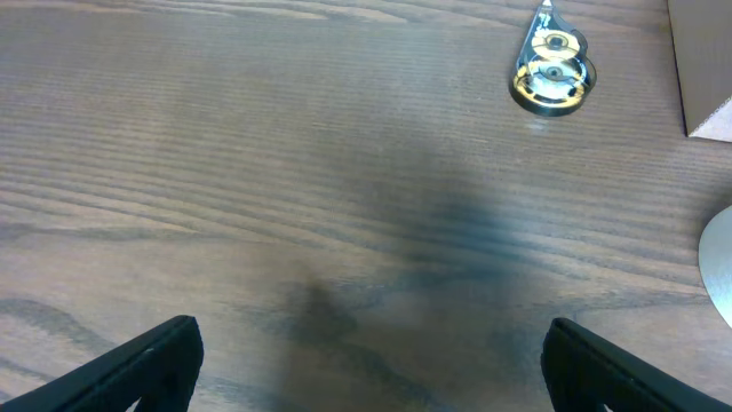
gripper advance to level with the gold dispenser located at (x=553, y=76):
6.4in.
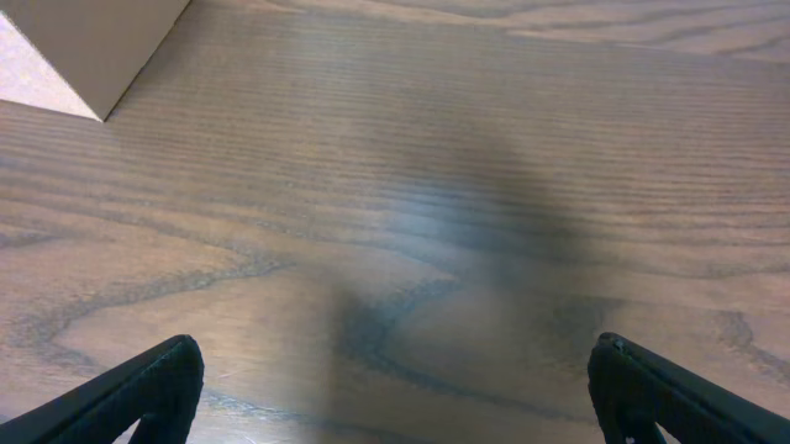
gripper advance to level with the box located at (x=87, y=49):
5.8in.
